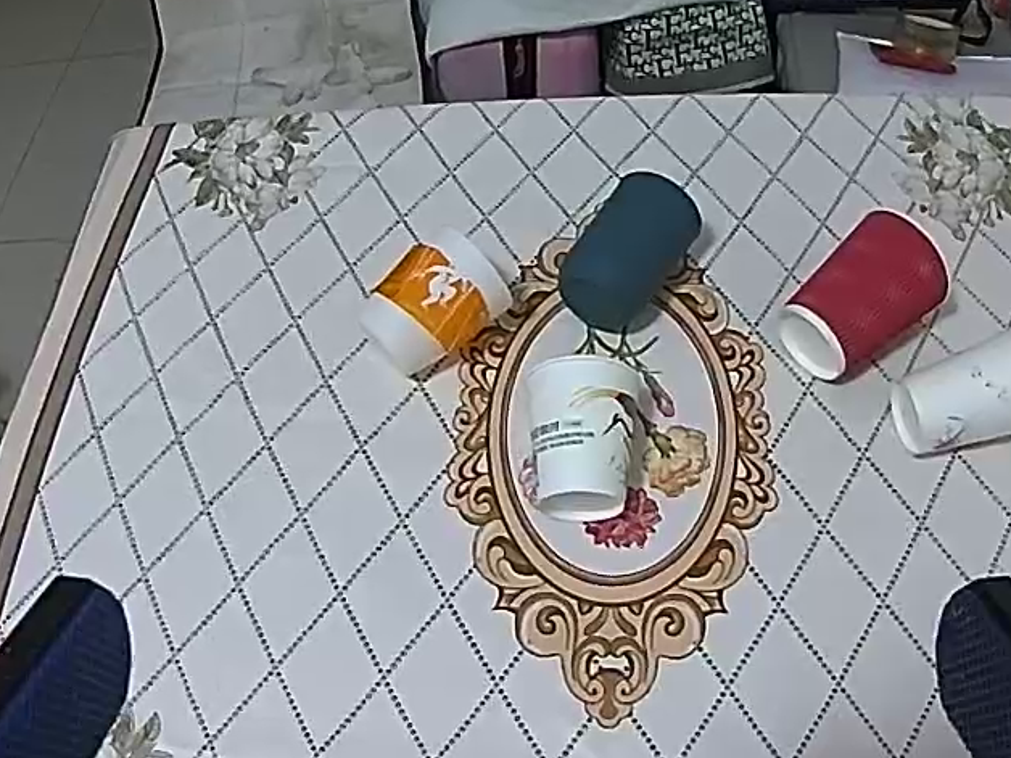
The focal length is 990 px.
If the printed white cup located at 581,436 and the red ribbed cup located at 863,296 traded places, would the red ribbed cup located at 863,296 then be on the right or left of the printed white cup located at 581,436 in the photo? Answer in JSON.
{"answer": "left"}
If I add a logo on one half, which half keeps it off the plain white cup located at 968,393, left or right? Answer in JSON.
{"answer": "left"}
Which side of the red ribbed cup located at 863,296, right or left in the camera view, faces away from the printed white cup located at 581,436? Answer in JSON.
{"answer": "right"}
Sweeping your gaze up the frame from its lower edge, which would you notice first, the printed white cup located at 581,436 or the dark teal cup located at 630,243? Answer in JSON.
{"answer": "the printed white cup"}
Would sliding the orange cup located at 433,304 a little leftward in the image bring it nearer to the dark teal cup located at 630,243? Answer in JSON.
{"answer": "no"}
Would a block dropped immediately to the image-left of the plain white cup located at 968,393 crowd the space between the plain white cup located at 968,393 and the orange cup located at 433,304? Answer in JSON.
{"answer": "yes"}
